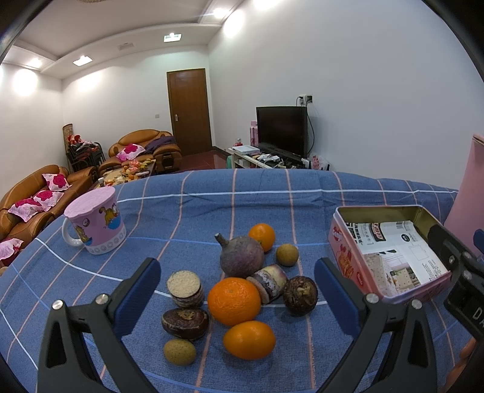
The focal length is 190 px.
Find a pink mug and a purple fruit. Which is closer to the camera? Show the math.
Pink mug: pixel (94, 216), depth ≈ 21.2 cm
Purple fruit: pixel (242, 254), depth ≈ 17.9 cm
Comparison: 17.9 < 21.2
Closer: purple fruit
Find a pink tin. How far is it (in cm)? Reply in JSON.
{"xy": [351, 264], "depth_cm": 16.2}
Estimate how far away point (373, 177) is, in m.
1.006
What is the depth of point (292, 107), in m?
1.395
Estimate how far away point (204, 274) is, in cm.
20.6
